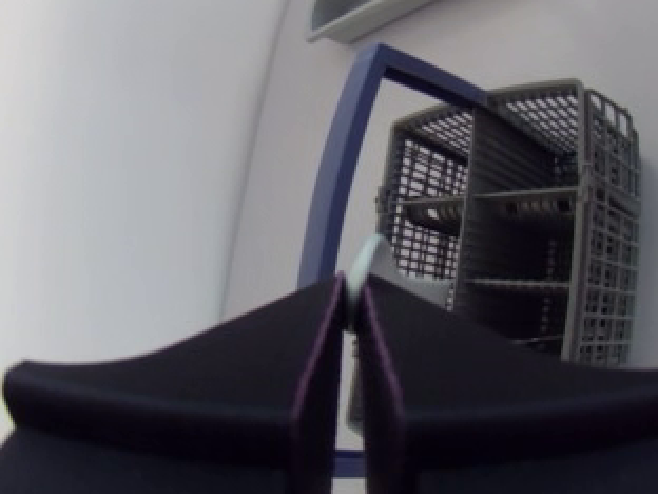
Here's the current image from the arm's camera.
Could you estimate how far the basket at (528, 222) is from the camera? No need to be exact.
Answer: about 29 cm
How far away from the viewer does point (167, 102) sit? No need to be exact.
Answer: about 71 cm
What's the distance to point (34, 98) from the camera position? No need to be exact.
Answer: about 58 cm
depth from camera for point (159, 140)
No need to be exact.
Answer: about 71 cm
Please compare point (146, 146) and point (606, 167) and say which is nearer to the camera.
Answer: point (606, 167)
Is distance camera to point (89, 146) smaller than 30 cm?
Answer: no
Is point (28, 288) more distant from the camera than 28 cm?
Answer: yes
